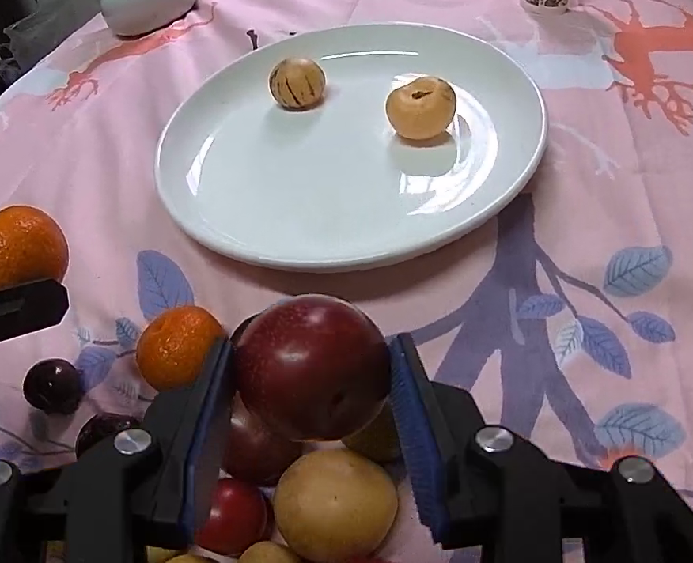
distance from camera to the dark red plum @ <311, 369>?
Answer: Roughly 11.1 centimetres
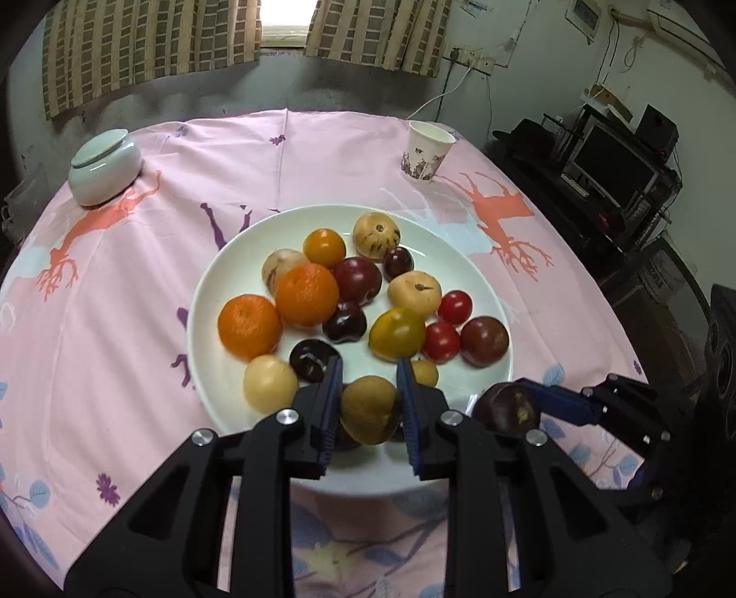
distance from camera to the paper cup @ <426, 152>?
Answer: Roughly 35.9 centimetres
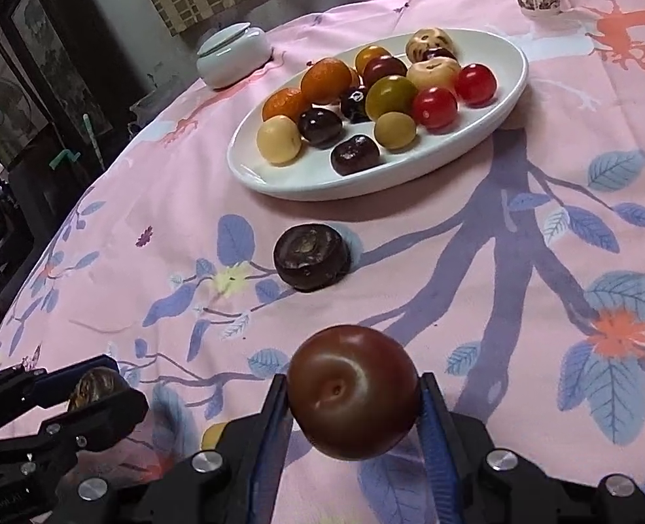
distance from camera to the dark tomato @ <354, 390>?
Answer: Roughly 10.1 centimetres
